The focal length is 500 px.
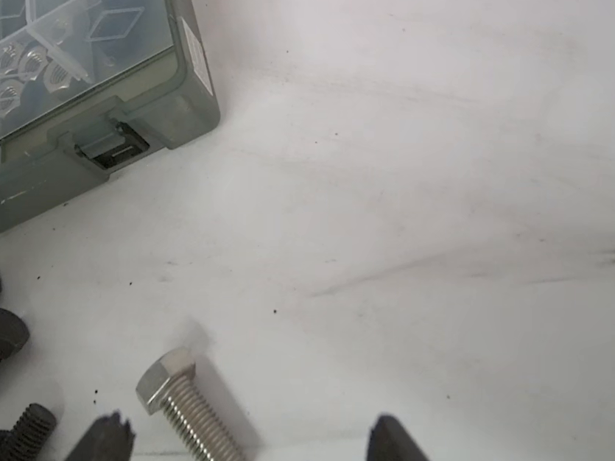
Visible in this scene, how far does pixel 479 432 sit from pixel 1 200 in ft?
0.750

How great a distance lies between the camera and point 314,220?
219 millimetres

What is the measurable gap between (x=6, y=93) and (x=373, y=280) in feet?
0.715

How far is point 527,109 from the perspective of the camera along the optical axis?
208 millimetres

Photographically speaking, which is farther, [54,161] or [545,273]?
[54,161]

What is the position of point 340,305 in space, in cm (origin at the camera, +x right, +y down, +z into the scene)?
(1.1, 2.6, 20.7)

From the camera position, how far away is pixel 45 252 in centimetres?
25.4

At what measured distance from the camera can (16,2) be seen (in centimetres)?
27.0

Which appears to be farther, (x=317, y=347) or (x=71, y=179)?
(x=71, y=179)

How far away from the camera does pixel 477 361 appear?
0.190 metres

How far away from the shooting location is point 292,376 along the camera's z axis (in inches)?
8.05

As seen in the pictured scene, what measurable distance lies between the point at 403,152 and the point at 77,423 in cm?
18.3

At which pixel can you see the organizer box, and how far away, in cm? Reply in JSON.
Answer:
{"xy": [186, 79], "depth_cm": 20.3}

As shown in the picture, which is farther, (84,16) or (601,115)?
(84,16)

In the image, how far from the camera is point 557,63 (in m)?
0.209

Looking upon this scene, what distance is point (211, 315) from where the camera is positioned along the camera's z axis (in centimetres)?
22.0

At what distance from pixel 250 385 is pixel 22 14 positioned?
253 millimetres

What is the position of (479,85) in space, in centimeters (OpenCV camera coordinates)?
(7.1, -5.9, 21.6)
